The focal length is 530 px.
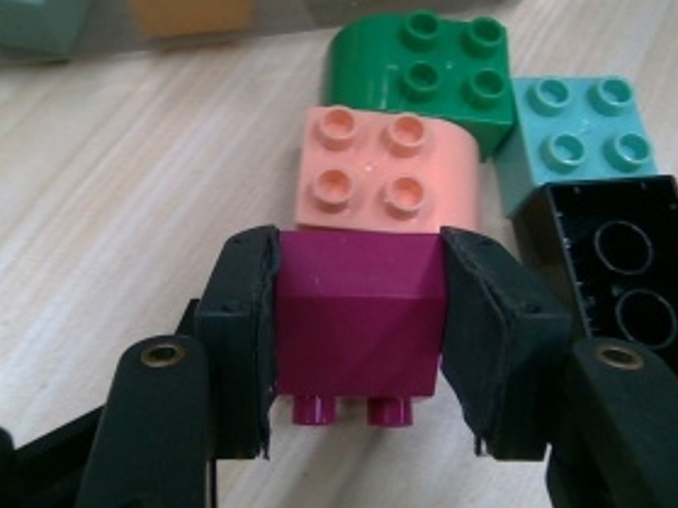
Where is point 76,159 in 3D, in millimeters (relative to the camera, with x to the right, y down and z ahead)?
(-71, -26, 139)

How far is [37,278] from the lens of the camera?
12.7cm

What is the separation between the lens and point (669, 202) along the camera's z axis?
0.122m

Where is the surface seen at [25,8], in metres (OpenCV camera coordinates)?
(-0.077, -0.060, 0.124)

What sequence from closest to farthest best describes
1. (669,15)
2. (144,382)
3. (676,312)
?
1. (144,382)
2. (676,312)
3. (669,15)

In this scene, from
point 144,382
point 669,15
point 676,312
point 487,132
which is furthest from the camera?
point 669,15

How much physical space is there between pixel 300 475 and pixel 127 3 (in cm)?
12.2

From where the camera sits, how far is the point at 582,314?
0.367ft

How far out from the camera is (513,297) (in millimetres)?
75

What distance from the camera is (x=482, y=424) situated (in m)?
0.081

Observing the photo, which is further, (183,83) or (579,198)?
(183,83)

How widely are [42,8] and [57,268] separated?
2.54 inches

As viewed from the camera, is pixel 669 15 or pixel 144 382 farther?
pixel 669 15

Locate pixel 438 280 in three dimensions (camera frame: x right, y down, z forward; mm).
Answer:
(17, 5, 92)

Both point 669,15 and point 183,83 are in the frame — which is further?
point 669,15

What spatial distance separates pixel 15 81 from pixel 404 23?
0.111 metres

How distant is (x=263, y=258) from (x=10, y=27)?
0.331 feet

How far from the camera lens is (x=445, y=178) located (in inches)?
4.95

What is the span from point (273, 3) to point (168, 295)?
8.2 centimetres

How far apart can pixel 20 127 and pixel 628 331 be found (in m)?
0.160

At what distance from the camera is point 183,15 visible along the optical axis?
5.43 inches

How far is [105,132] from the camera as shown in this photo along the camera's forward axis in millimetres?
143

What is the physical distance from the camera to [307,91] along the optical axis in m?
0.153
